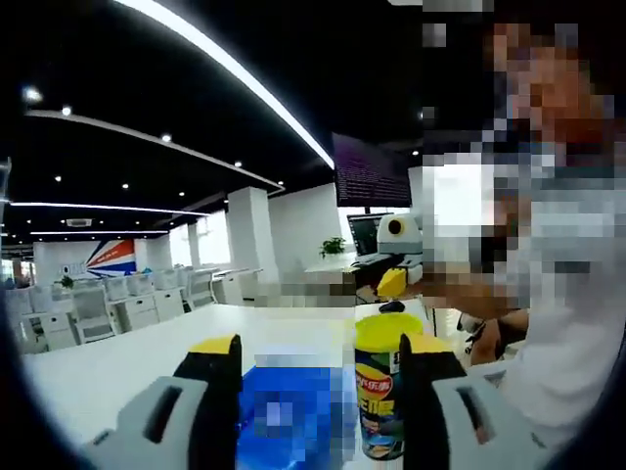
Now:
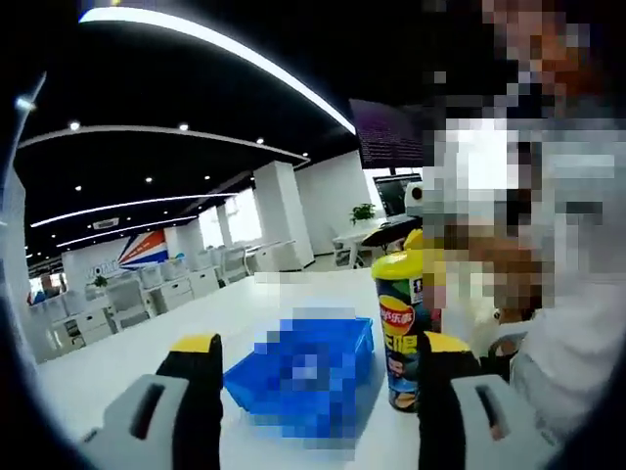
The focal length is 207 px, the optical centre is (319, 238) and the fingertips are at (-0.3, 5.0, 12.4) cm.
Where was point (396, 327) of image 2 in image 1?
[372, 393]
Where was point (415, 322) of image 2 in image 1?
[392, 390]
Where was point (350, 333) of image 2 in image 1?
[324, 382]
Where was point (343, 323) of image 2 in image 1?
[318, 371]
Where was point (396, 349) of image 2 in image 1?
[371, 411]
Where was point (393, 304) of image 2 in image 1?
[371, 373]
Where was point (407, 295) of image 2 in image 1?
[386, 366]
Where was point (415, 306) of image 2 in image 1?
[393, 376]
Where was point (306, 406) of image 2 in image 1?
[282, 453]
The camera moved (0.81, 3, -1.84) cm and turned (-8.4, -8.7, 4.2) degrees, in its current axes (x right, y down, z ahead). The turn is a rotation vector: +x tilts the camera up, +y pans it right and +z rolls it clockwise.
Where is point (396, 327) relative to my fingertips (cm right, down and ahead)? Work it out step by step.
Same point in image 1: (372, 393)
Lens distortion: too large to triangulate
Depth by eye ≈ 16.9 cm
Right of the camera ≈ 7.1 cm
Down from the camera ≈ 8.2 cm
Offset = (right, down, depth) - fingertips = (7.1, 8.2, 16.9) - (-0.3, 5.0, 12.4) = (7.4, 3.2, 4.5) cm
Between the fingers? no
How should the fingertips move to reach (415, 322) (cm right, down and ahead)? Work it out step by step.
Same point in image 1: (392, 390)
Lens distortion: too large to triangulate
Depth by eye ≈ 16.0 cm
Right of the camera ≈ 8.5 cm
Down from the camera ≈ 7.5 cm
Offset = (right, down, depth) - fingertips = (8.5, 7.5, 16.0) - (-0.3, 5.0, 12.4) = (8.8, 2.5, 3.6) cm
Between the fingers? no
